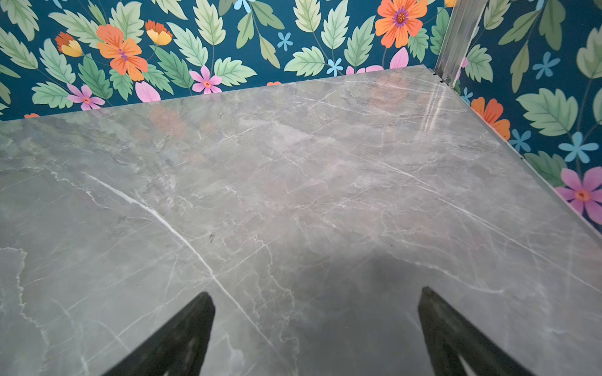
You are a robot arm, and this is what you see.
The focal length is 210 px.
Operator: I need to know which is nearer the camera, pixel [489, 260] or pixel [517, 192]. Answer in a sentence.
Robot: That's pixel [489, 260].
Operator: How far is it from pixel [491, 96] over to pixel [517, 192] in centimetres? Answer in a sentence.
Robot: I get 20.4 centimetres.
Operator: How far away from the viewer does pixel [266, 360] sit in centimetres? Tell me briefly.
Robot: Looks like 14.6 centimetres.
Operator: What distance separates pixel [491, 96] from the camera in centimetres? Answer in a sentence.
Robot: The depth is 33.7 centimetres.
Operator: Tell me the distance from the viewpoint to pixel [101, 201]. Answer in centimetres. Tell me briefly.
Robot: Around 25.7 centimetres.
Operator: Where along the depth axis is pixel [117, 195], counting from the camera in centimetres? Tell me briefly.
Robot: Somewhere near 26.0 centimetres.
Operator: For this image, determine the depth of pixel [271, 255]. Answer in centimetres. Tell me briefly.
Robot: About 19.3 centimetres from the camera.
